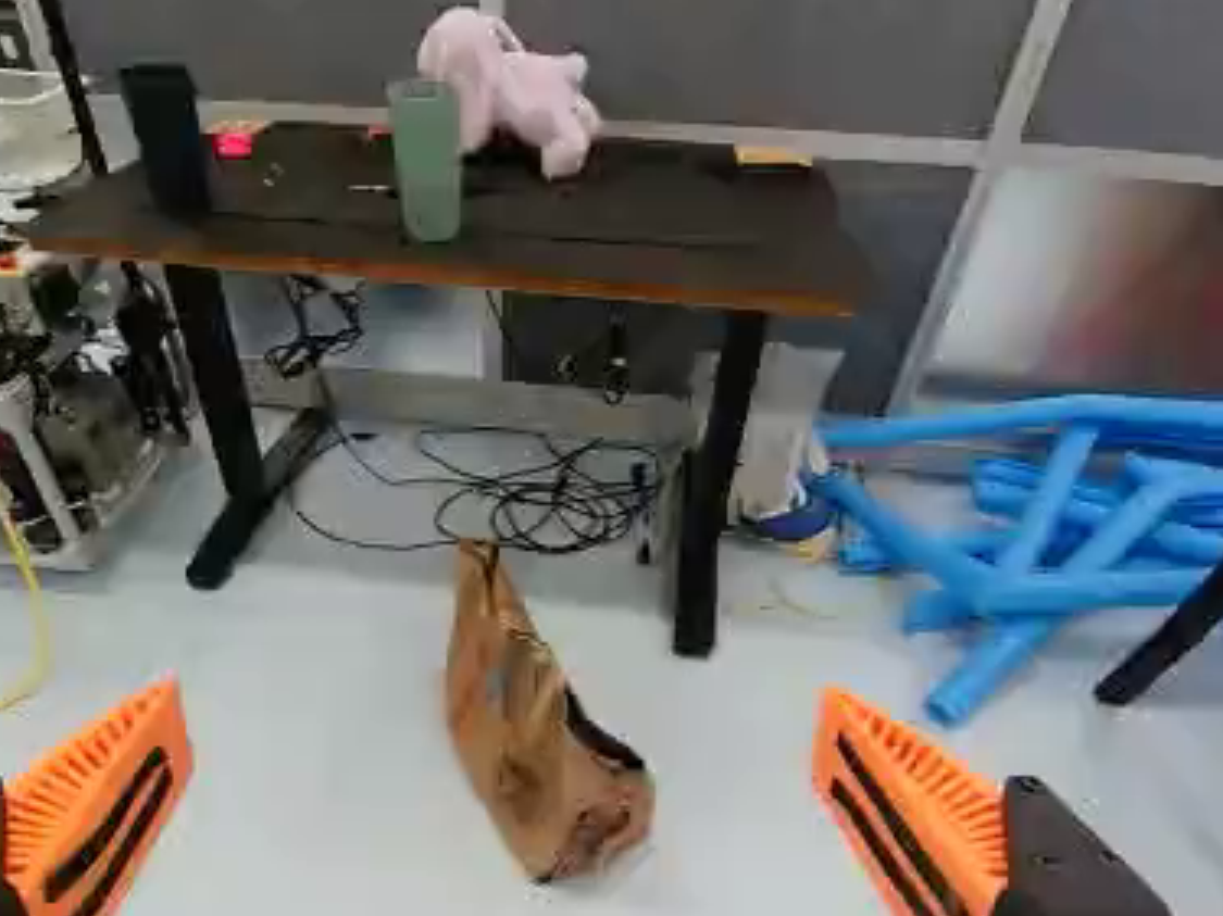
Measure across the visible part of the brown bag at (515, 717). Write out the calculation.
Physical size ≈ 36.2 cm
Edge pixels: (453, 625), (611, 857)
Size in the image = sqrt((611 - 453)^2 + (857 - 625)^2) = 281 px
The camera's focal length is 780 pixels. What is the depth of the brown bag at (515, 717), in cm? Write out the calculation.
Depth = focal length * physical size / size in the image = 780 * 36.2 / 281 = 100.5 cm
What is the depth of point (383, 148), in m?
1.282
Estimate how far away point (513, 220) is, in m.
1.043
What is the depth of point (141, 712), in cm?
16.0
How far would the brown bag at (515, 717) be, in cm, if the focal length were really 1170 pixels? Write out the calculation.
Depth = focal length * physical size / size in the image = 1170 * 36.2 / 281 = 150.7 cm
